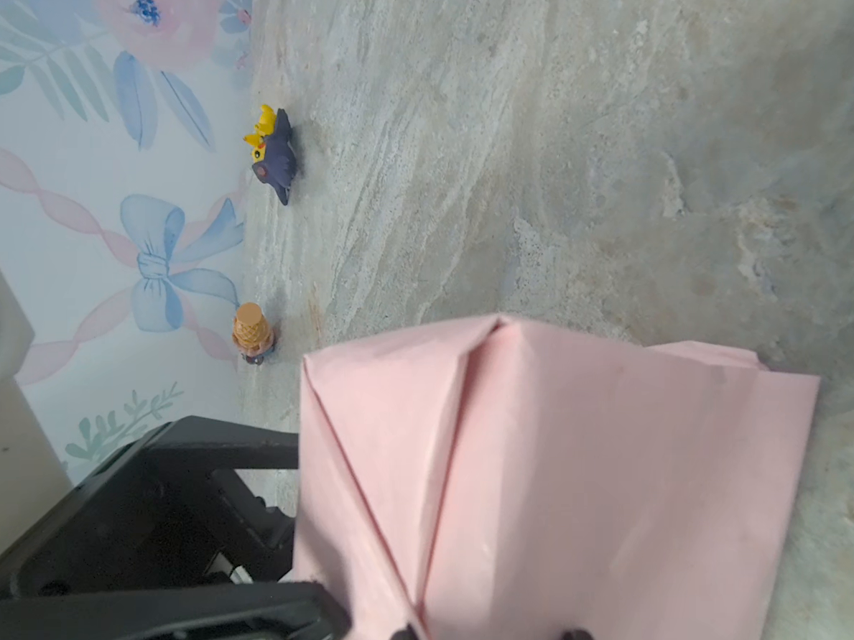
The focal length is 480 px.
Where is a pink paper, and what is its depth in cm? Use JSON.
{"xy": [548, 480], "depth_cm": 8.5}
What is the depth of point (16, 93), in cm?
46.3
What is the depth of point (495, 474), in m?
0.082
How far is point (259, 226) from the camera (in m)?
0.511
